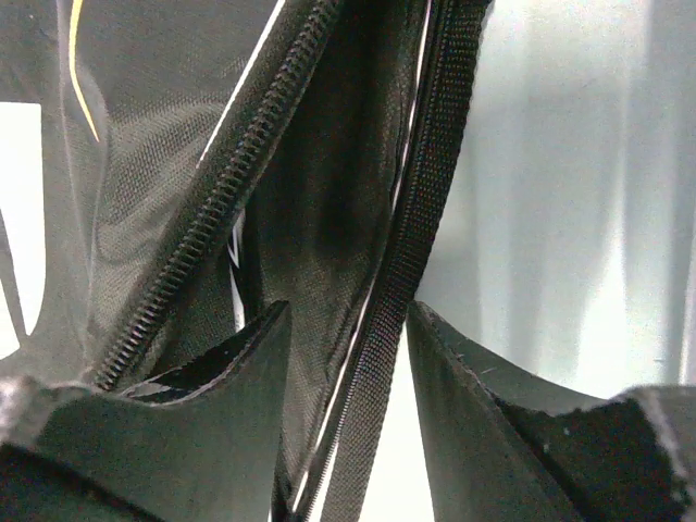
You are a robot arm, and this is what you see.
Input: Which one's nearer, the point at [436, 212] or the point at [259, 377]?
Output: the point at [259, 377]
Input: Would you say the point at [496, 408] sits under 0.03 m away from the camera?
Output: no
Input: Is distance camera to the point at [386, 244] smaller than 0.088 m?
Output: no
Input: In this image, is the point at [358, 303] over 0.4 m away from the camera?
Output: no
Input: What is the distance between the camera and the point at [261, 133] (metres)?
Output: 0.111 m
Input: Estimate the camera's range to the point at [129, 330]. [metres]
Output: 0.110 m
